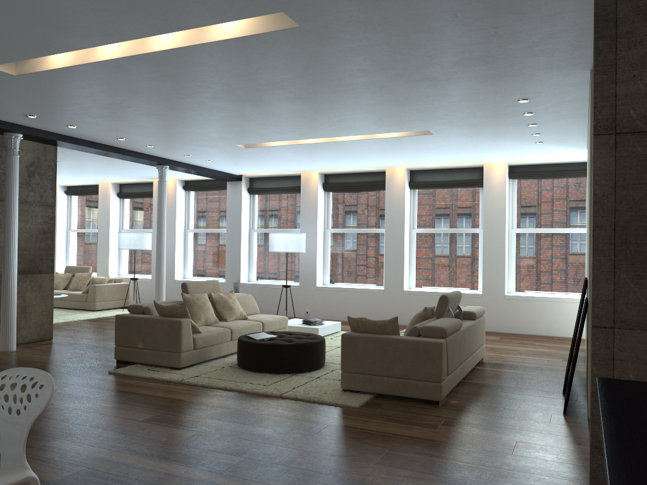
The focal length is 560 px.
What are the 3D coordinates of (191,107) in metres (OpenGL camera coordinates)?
(-1.49, 1.53, -6.32)

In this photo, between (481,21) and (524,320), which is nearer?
(481,21)

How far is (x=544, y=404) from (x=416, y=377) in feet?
4.02

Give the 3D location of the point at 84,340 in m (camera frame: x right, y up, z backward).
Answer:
(-3.56, -1.46, -8.35)

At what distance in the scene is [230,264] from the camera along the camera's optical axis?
40.3 feet

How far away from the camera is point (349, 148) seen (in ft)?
28.5

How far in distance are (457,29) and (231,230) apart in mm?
8906

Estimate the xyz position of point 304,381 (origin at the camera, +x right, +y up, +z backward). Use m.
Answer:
(-0.20, -1.46, -5.92)

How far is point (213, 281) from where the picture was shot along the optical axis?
26.7 feet

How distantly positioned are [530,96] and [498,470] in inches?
147

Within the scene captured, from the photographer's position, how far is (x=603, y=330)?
9.57 ft

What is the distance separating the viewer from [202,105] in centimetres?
623

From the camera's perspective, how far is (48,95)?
5916 millimetres

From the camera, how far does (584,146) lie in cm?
822

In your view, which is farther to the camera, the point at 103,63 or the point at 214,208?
the point at 214,208

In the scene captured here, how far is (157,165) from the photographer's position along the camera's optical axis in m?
10.1

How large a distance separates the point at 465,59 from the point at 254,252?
8444 millimetres

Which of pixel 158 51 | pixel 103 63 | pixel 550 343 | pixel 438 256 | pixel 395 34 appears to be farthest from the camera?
pixel 438 256

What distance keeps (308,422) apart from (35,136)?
570 centimetres

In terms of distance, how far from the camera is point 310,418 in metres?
4.67

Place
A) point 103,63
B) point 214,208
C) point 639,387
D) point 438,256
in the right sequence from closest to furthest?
point 639,387 → point 103,63 → point 438,256 → point 214,208

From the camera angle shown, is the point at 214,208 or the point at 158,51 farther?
the point at 214,208

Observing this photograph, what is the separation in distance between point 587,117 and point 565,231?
3684 millimetres
